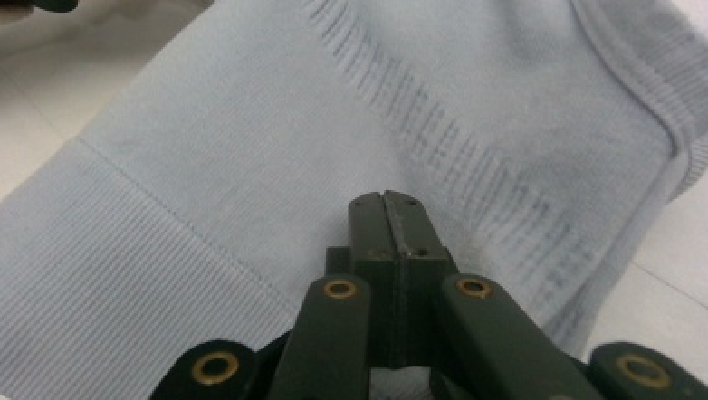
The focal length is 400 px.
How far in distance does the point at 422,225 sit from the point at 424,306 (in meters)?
0.019

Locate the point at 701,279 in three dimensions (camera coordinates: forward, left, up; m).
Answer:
(0.114, -0.099, -0.023)

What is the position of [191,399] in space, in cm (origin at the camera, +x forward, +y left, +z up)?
(5.0, 2.1, -2.6)

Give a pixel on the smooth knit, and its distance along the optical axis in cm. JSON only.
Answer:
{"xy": [261, 129], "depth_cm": 11.1}

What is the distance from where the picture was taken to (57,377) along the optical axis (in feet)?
0.288

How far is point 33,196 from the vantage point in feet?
0.328

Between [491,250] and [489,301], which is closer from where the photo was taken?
[489,301]

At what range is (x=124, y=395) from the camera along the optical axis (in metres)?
0.088

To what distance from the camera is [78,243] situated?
9.5 cm

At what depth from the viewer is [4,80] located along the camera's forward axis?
0.189 meters

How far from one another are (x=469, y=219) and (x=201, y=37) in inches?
3.75

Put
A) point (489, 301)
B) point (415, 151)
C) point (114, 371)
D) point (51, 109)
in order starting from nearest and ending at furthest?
1. point (489, 301)
2. point (114, 371)
3. point (415, 151)
4. point (51, 109)

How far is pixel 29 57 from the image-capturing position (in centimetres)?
19.5

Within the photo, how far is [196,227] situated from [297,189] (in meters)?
0.028

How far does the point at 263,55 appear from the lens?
11.8cm

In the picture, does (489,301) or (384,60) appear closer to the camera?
(489,301)

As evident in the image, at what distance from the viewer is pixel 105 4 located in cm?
20.5
